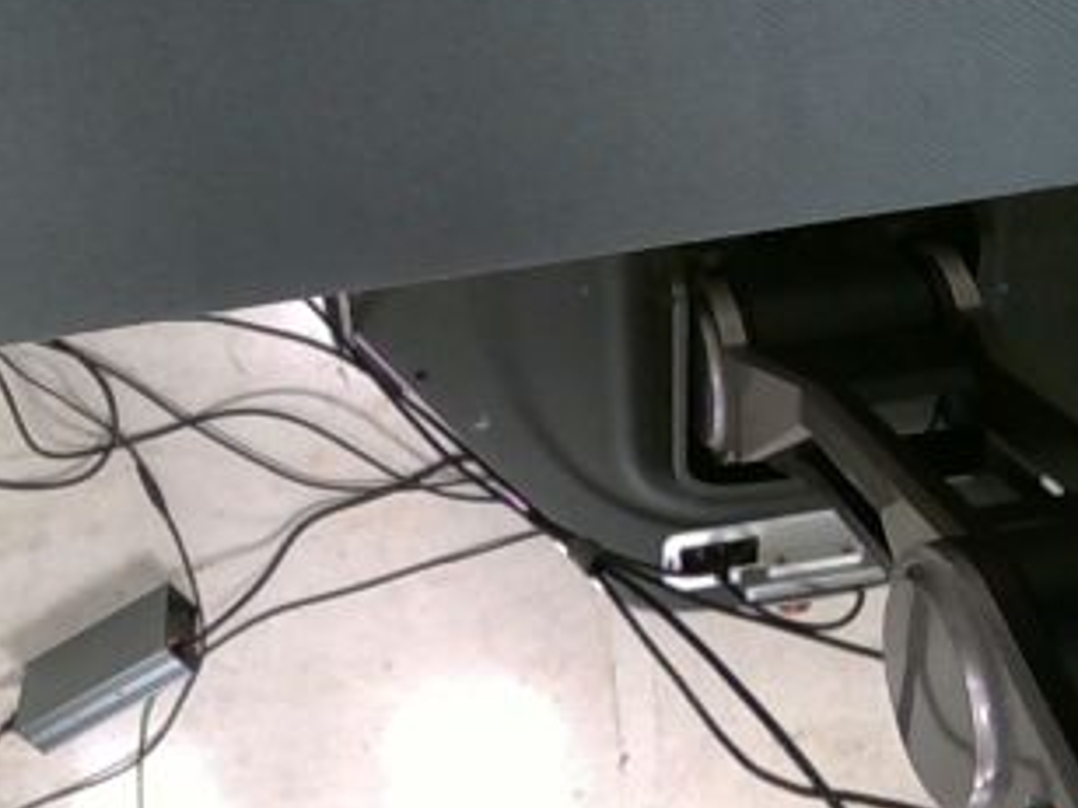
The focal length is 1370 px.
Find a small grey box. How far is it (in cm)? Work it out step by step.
Location: (131, 655)
Edges: (16, 717), (194, 618)
Apparent size = √((194 - 16)² + (717 - 618)²) = 204 px
Real size ≈ 23.7 cm
Distance from the camera = focal length · real size / apparent size = 1370 · 23.7 / 204 = 159.2 cm
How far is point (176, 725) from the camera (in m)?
1.72
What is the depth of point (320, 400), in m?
1.40
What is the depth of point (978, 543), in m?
0.56
